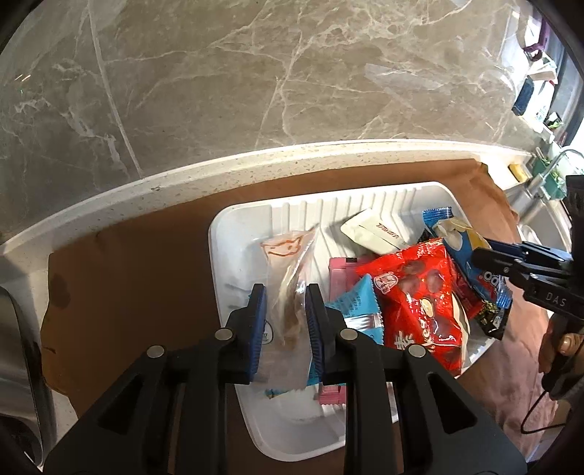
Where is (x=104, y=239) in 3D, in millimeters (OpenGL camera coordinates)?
(-165, -4, -158)

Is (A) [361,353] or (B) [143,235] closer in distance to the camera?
(A) [361,353]

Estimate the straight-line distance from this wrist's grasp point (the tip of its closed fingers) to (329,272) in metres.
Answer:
0.07

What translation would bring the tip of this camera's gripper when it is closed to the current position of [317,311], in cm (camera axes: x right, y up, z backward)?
(1.4, 0.2, 3.8)

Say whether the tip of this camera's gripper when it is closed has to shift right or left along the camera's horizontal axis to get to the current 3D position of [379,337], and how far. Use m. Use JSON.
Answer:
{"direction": "right", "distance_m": 0.061}

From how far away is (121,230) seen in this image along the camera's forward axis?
6.45 inches

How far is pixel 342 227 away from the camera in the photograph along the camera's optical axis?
19.1 cm

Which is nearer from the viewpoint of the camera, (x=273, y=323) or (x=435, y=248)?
(x=273, y=323)

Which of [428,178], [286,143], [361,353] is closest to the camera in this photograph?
[361,353]

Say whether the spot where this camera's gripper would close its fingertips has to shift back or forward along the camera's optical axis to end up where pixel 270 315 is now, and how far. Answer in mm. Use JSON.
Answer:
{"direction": "back", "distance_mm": 24}

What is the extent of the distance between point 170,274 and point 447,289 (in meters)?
0.22

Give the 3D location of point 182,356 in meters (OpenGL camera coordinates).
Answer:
(-0.037, -0.044, -0.068)

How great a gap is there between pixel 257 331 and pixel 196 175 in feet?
0.46

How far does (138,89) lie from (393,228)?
0.26 meters

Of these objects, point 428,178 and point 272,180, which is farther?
point 428,178

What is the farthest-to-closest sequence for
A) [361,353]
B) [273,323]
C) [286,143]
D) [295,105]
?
[286,143]
[295,105]
[273,323]
[361,353]

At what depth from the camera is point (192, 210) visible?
0.594 ft

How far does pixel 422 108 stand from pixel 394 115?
0.148 feet

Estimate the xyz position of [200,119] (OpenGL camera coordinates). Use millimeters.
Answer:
(-62, 84, -141)

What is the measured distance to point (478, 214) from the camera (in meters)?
0.25

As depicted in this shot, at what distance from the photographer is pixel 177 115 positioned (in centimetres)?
13.1

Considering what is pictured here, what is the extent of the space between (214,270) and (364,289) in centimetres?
10.2

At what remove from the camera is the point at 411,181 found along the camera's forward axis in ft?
0.77

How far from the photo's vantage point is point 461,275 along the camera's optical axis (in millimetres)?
161

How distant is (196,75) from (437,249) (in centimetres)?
21.5

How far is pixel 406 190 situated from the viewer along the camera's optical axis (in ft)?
0.71

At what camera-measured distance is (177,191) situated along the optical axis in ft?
0.57
